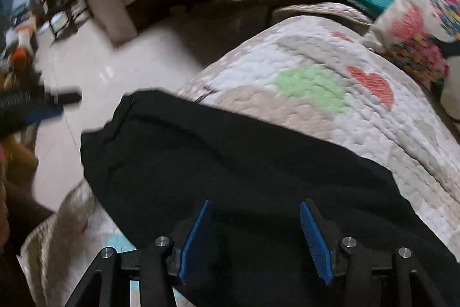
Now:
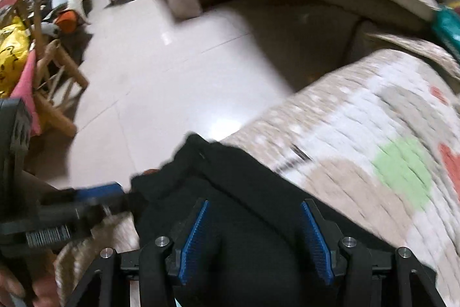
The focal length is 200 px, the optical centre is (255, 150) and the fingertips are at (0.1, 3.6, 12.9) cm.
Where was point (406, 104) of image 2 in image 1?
[304, 45]
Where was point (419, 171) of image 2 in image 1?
[327, 86]
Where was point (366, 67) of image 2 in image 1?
[268, 31]
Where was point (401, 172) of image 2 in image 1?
[307, 87]
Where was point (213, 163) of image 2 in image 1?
[144, 103]
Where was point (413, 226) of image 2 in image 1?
[336, 129]
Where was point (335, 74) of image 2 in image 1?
[241, 43]
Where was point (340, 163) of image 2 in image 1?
[243, 88]
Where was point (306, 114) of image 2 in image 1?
[215, 69]
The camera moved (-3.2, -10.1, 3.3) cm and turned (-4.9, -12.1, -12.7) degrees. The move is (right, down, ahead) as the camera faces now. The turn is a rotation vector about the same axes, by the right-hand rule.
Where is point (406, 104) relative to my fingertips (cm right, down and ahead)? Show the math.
In image 1: (304, 45)
Lens distortion: too large to triangulate
Depth ≈ 20.6 cm
Right of the camera ≈ 20.3 cm
Down from the camera ≈ -6.1 cm
Offset = (right, down, depth) - fingertips = (20.3, -6.1, 20.6) - (0.1, 3.6, 12.9) = (20.2, -9.7, 7.7) cm
Would the fingertips close on that exact spot? no
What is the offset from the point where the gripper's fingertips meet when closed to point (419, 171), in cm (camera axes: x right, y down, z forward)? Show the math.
In image 1: (327, 86)
Lens distortion: too large to triangulate
Depth ≈ 17.4 cm
Right of the camera ≈ 19.2 cm
Down from the camera ≈ 2.5 cm
Offset = (right, down, depth) - fingertips = (19.2, 2.5, 17.4) - (0.1, 3.6, 12.9) = (19.1, -1.1, 4.5) cm
Would the fingertips close on that exact spot? no
